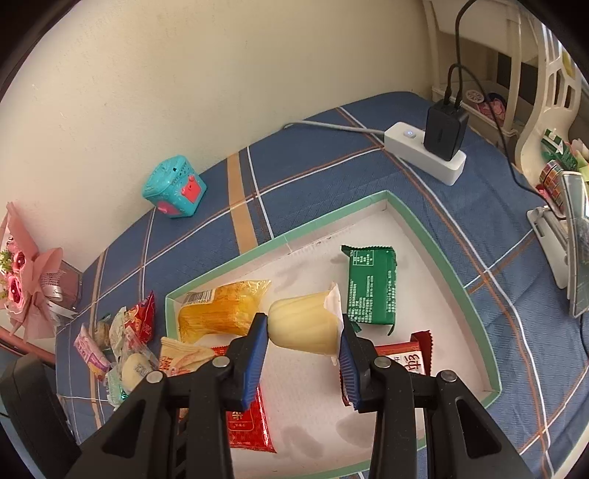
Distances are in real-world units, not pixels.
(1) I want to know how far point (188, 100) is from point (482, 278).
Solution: 48.1 centimetres
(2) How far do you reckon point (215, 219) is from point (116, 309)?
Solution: 26.1 centimetres
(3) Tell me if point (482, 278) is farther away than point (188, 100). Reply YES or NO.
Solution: NO
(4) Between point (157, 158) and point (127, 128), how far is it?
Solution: 9.1 centimetres
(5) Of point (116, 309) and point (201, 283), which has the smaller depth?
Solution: Point (201, 283)
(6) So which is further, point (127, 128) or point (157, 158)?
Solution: Point (157, 158)
